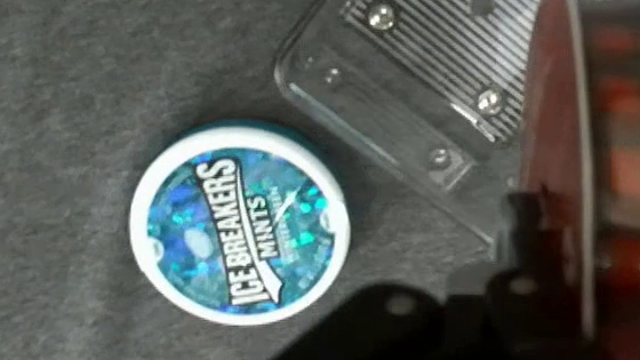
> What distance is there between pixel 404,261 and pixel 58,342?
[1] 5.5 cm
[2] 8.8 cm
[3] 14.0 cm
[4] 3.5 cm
[3] 14.0 cm
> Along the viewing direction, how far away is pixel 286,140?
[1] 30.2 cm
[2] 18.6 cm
[1] 30.2 cm
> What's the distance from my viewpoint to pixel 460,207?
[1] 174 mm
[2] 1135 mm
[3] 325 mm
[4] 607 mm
[3] 325 mm
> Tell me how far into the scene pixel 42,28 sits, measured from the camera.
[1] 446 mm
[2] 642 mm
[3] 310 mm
[3] 310 mm
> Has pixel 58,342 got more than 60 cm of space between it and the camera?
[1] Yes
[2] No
[2] No
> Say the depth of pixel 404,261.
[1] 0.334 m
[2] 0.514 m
[1] 0.334 m
